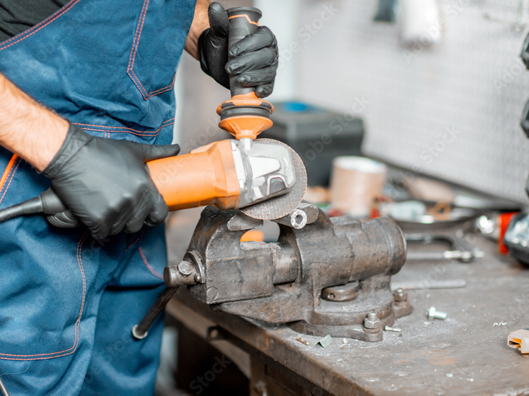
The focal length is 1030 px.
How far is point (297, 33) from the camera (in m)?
2.55
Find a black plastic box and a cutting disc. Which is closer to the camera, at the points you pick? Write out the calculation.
Black plastic box: at (317, 135), depth ~ 205.0 cm
Cutting disc: at (284, 199), depth ~ 126.4 cm
Depths: 126.4 < 205.0
Closer to the camera: cutting disc
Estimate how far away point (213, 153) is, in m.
1.24
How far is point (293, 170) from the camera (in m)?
1.25
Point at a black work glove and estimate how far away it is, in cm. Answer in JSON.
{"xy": [108, 182], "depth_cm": 118.7}
